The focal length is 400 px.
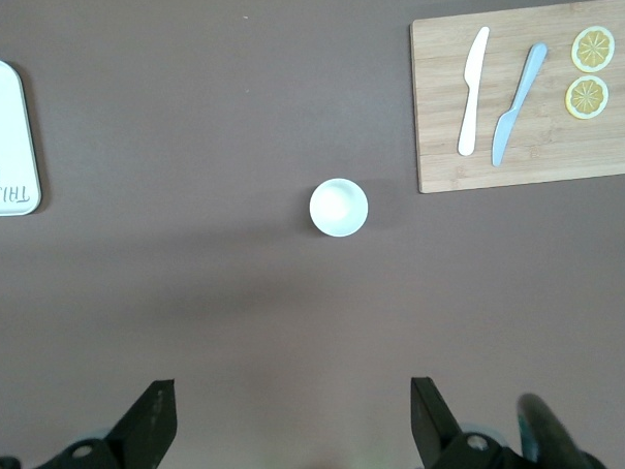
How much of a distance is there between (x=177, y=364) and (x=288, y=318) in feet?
0.66

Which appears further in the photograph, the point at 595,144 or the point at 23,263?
the point at 23,263

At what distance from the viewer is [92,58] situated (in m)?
0.57

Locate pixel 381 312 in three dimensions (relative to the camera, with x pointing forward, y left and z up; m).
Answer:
(0.632, -0.110, -0.124)

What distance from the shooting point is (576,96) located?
0.56m

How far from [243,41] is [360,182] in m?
0.26

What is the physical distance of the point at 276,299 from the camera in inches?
24.81

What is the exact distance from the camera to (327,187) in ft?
1.81

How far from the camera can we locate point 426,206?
1.976ft

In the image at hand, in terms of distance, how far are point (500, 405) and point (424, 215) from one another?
35.1cm

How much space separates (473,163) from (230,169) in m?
0.36

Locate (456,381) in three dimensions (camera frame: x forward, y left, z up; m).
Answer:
(0.650, -0.237, -0.243)

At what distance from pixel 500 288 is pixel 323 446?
39.5cm

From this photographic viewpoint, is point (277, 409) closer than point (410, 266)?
No

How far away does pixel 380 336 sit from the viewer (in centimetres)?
63.8

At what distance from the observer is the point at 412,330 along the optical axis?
63.6 cm

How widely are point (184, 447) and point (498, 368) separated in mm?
545

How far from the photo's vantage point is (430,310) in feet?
2.07

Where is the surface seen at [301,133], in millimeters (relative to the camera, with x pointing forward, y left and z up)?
(588, 16, 147)

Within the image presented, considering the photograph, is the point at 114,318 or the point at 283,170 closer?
the point at 283,170

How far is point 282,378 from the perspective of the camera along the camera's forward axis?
0.65 meters
